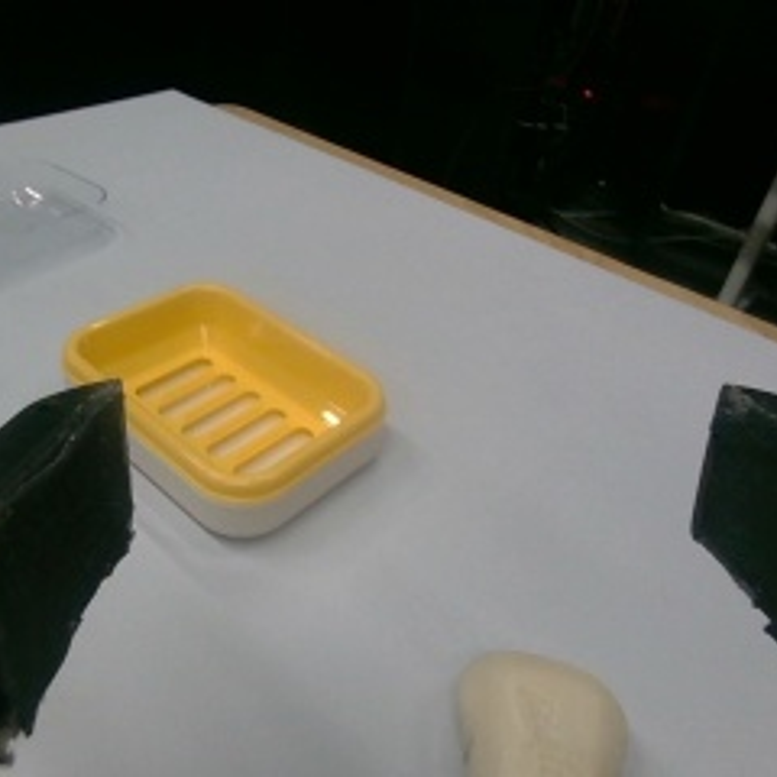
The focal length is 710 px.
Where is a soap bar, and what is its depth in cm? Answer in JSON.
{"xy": [542, 713], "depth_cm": 20.0}
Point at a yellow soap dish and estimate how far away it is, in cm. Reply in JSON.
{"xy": [254, 412], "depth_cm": 32.2}
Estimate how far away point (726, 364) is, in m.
0.406
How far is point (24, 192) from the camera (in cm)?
49.6
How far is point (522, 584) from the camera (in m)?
0.275
